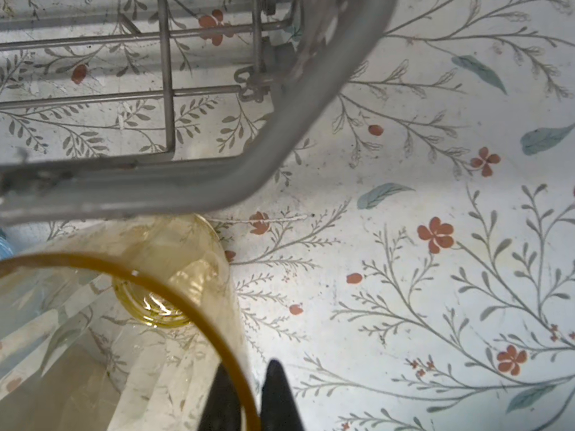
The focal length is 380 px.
Input: Length of the straight line joining the spot at (397, 319) and the spot at (322, 217) in meters?
Output: Roughly 0.068 meters
Input: Length of the straight line joining the spot at (535, 369) and the spot at (482, 395) in meters?
Output: Roughly 0.033 meters
Input: Length of the straight line joining the spot at (264, 157) and the spot at (299, 289) in meters?
Output: Roughly 0.165 meters
Input: Judge whether the spot at (397, 319) lies more than 0.43 meters away from the camera. Return a boolean.
Output: False
Input: How far does the spot at (482, 395) lie from the point of view of this shot in meters?
Output: Roughly 0.238 meters
